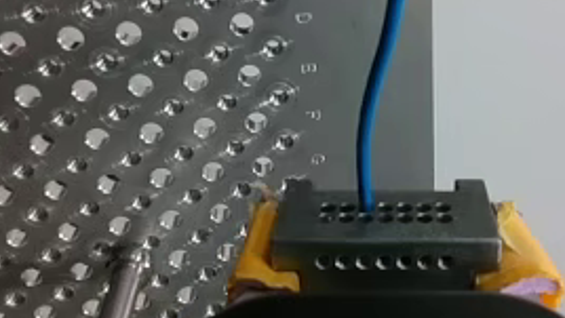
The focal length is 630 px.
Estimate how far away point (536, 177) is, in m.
1.006
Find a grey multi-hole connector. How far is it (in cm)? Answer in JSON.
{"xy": [418, 245], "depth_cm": 11.1}
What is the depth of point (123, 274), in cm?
25.8
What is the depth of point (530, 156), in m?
0.989
